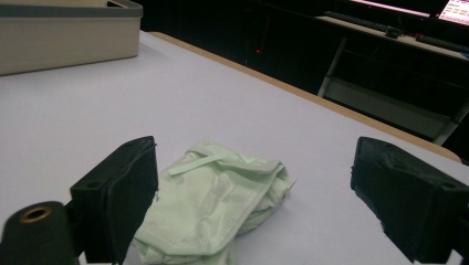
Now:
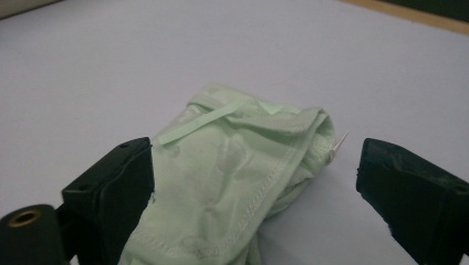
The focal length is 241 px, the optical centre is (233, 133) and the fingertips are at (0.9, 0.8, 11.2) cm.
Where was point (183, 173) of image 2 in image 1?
[185, 195]
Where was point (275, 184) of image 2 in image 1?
[250, 204]
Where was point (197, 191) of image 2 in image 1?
[195, 207]
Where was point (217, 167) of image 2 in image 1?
[211, 192]
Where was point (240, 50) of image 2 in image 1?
[224, 119]
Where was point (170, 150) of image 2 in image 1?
[176, 179]
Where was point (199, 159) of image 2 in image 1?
[198, 187]
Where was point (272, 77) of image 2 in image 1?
[246, 140]
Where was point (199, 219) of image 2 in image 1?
[197, 225]
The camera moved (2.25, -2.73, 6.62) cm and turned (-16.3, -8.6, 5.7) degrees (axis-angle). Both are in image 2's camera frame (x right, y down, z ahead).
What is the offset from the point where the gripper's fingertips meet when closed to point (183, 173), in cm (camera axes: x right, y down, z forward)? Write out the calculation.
In image 1: (185, 195)
Lens distortion: small
Corrected for the turn = (185, 195) rotated by (16.3, 8.6, -5.7) degrees = (226, 127)
Disparity in y = 127 - 173 = -46 px
Pixels from centre = 127 - 133 = -6 px
Depth = (focal length * move down - pixels from centre * move ahead) / disparity = (241 * (-2.73) - (-6) * 6.62) / (-46) = (-657.93 - (-39.72)) / (-46) = -618.21 / (-46) = 13.4 cm
Right of the camera = (x - centre x) * depth / focal length = (183 - 233) * 13.4 / 241 = -2.8 cm
Down from the camera = (y - centre y) * depth / focal length = (173 - 133) * 13.4 / 241 = 2.2 cm
Offset = (right, down, depth) - fingertips = (-2.8, 2.2, 13.4) - (0.9, 0.8, 11.2) = (-3.7, 1.4, 2.2) cm
Would the fingertips close on that exact spot? no
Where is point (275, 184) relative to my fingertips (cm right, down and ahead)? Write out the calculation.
In image 1: (250, 204)
Lens distortion: small
Corrected for the turn = (250, 204) rotated by (16.3, 8.6, -5.7) degrees = (289, 130)
Disparity in y = 130 - 184 = -54 px
Pixels from centre = 130 - 133 = -3 px
Depth = (focal length * move down - pixels from centre * move ahead) / disparity = (241 * (-2.73) - (-3) * 6.62) / (-54) = (-657.93 - (-19.86)) / (-54) = -638.07 / (-54) = 11.8 cm
Right of the camera = (x - centre x) * depth / focal length = (275 - 233) * 11.8 / 241 = 2.1 cm
Down from the camera = (y - centre y) * depth / focal length = (184 - 133) * 11.8 / 241 = 2.5 cm
Offset = (right, down, depth) - fingertips = (2.1, 2.5, 11.8) - (0.9, 0.8, 11.2) = (1.2, 1.7, 0.6) cm
Would the fingertips close on that exact spot? no
